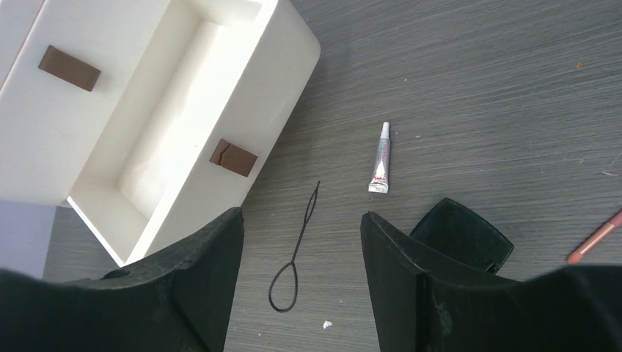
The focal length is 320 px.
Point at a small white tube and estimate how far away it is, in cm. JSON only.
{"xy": [378, 185], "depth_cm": 31.1}
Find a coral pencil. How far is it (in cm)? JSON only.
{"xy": [614, 223], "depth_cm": 22.4}
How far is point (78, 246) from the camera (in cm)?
55.3
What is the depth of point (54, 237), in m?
0.598
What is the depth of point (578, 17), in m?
0.265
